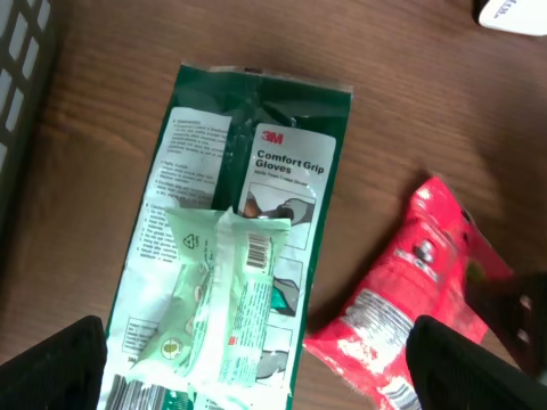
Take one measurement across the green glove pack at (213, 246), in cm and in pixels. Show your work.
Actual size ≈ 13.1 cm
Opposite edges: (135, 231), (315, 266)
Size in pixels = √((315 - 135)² + (266 - 231)²) = 183 px
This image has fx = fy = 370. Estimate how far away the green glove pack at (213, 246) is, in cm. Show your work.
Depth = focal length · actual size / size in pixels = 370 · 13.1 / 183 = 26.5 cm
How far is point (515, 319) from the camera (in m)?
0.232
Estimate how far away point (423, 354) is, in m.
0.088
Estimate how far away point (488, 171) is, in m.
0.324
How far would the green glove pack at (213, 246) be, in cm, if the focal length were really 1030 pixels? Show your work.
Depth = focal length · actual size / size in pixels = 1030 · 13.1 / 183 = 73.7 cm
